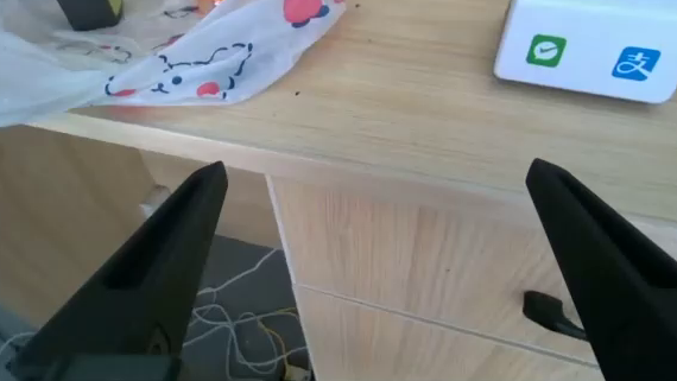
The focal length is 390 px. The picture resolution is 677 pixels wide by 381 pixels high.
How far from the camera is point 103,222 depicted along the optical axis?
1.03 m

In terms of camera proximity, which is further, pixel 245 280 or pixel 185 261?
pixel 245 280

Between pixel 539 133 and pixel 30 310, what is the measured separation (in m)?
1.14

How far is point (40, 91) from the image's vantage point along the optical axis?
180 millimetres

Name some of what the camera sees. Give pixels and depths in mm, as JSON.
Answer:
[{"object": "white box", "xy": [615, 35], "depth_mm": 168}]

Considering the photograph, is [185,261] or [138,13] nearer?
[185,261]

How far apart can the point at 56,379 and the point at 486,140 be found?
16.8cm

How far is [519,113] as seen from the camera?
0.19 meters

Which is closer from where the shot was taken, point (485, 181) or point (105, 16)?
point (485, 181)

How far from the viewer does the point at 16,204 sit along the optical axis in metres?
0.82

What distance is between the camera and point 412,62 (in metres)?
0.22

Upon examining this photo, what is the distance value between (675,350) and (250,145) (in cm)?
16.5

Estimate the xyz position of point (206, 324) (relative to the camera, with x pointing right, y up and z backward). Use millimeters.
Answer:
(-354, -362, -1055)

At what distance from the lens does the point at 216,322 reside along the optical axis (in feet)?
3.46

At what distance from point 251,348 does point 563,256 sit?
1034 millimetres

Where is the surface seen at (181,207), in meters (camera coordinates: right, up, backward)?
(-0.040, -0.004, -0.100)

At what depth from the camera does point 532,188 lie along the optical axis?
12.1 cm

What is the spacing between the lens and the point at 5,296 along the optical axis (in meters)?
0.86
